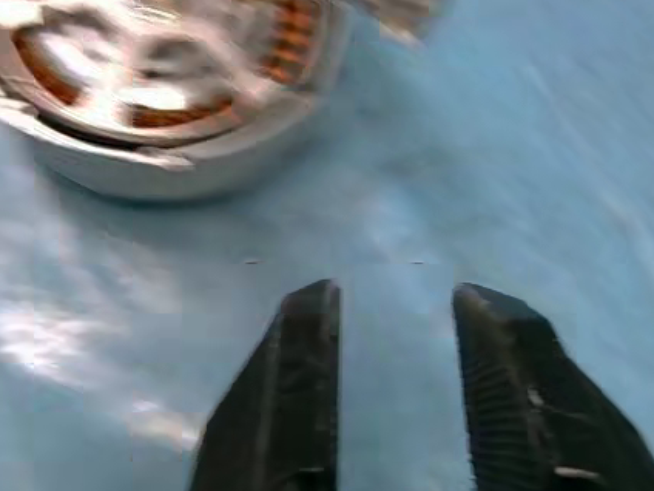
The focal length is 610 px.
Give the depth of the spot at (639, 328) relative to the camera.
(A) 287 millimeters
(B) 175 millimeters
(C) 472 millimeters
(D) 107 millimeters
(B) 175 millimeters

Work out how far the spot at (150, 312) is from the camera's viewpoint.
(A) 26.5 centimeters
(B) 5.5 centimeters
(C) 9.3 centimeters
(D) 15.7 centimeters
(D) 15.7 centimeters

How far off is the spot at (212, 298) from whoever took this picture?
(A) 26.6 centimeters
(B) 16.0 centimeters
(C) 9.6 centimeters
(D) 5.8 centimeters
(B) 16.0 centimeters

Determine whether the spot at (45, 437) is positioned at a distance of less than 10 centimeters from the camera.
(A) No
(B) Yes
(A) No

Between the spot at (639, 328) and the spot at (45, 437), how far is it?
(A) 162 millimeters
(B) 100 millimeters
(A) 162 millimeters

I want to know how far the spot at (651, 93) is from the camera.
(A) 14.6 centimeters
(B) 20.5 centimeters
(B) 20.5 centimeters

